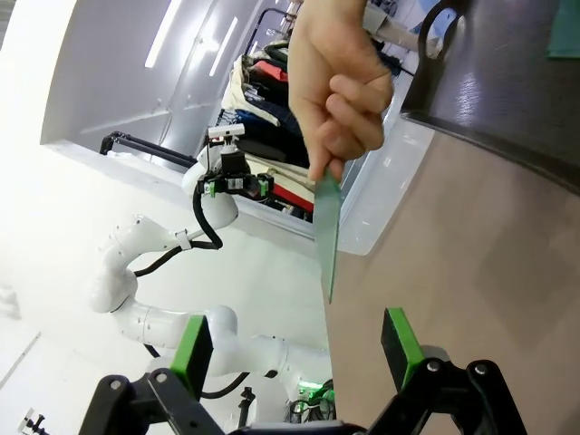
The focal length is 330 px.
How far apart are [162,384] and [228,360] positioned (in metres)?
0.77

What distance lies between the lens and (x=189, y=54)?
359.7 cm

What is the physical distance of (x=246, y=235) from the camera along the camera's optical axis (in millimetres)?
1894

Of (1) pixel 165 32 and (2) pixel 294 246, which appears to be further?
(1) pixel 165 32

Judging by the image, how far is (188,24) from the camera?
3.06m

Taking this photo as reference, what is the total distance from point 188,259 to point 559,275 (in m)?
1.97

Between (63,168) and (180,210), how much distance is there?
0.88 meters

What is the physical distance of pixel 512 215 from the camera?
29.7 cm

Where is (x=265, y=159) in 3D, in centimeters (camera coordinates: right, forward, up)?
(-14.4, 186.0, 38.4)

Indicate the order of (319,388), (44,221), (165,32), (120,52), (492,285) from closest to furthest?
(492,285), (319,388), (44,221), (120,52), (165,32)

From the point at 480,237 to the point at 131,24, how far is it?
279.9 centimetres

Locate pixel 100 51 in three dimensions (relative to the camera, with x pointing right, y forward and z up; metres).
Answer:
(-1.388, 1.855, 1.269)

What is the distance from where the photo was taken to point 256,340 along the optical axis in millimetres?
856

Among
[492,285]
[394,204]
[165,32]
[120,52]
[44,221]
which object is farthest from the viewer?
[165,32]

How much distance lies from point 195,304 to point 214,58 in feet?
13.23

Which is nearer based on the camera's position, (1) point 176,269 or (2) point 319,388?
(2) point 319,388

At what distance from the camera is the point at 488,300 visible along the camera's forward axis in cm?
29.1

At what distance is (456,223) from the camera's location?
401 mm

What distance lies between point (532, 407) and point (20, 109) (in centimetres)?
260.5

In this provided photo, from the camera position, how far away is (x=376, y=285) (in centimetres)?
56.2

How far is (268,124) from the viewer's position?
69.24 inches

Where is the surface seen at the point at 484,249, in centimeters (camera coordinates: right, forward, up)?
(22.0, 32.7, -2.7)

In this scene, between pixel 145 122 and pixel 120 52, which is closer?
pixel 120 52
